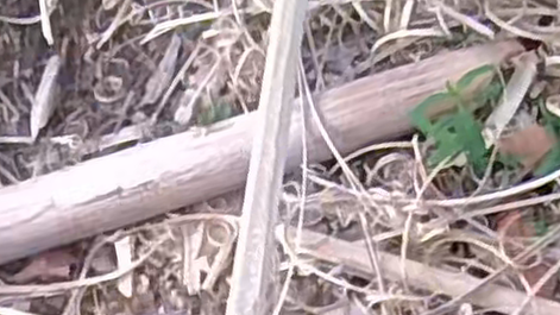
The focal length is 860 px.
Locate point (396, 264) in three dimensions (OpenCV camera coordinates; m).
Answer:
(0.067, 0.061, 0.505)

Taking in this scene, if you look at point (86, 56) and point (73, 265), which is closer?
point (73, 265)

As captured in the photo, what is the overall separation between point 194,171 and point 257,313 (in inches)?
7.95

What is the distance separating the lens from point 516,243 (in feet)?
1.697

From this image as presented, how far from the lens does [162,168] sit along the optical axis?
506 millimetres

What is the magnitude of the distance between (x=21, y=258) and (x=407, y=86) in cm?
25.4

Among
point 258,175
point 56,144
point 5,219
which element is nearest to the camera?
point 258,175

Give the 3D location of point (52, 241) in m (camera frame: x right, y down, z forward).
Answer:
(-0.133, 0.049, 0.497)

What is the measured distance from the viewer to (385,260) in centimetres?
50.9

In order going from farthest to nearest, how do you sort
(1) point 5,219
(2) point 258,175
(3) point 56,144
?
(3) point 56,144 → (1) point 5,219 → (2) point 258,175

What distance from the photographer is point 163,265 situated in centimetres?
52.1

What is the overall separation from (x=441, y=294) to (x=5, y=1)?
0.347m

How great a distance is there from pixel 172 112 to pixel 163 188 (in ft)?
0.249

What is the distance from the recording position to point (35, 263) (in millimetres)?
513

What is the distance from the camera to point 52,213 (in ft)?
1.615

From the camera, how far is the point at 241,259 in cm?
32.4

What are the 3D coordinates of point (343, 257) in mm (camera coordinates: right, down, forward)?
(37, 58, 511)

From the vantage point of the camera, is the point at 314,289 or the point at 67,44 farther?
the point at 67,44

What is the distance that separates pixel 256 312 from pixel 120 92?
0.291 meters

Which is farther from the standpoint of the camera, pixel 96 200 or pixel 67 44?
pixel 67 44

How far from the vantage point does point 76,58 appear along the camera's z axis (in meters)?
0.577

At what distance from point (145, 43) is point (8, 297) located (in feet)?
0.640

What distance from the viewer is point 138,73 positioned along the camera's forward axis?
1.894 ft
